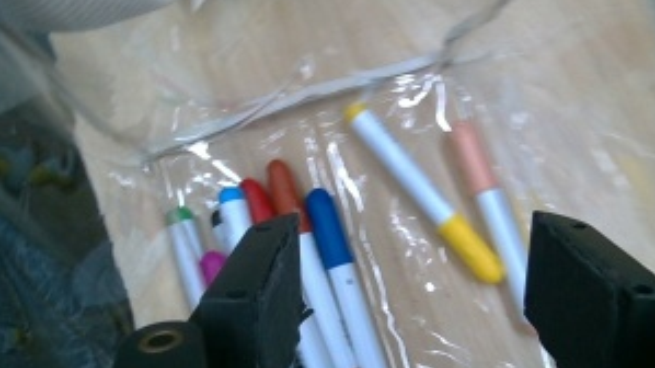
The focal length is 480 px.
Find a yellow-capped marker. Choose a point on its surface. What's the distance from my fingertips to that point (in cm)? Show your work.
Where the fingertips would meet: pixel (411, 242), depth ≈ 11.2 cm
Yellow-capped marker: pixel (456, 231), depth ≈ 27.6 cm
Ahead = object depth - fingertip depth = 27.6 - 11.2 = 16.4 cm
Right of the fingertips ≈ 3.9 cm
Down from the fingertips ≈ 0.3 cm
Distance = √(ahead² + right² + down²) = √(16.4² + 3.9² + 0.3²) = 16.9 cm
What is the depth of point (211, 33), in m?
0.30
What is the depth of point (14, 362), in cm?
25.6
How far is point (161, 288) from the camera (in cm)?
26.7
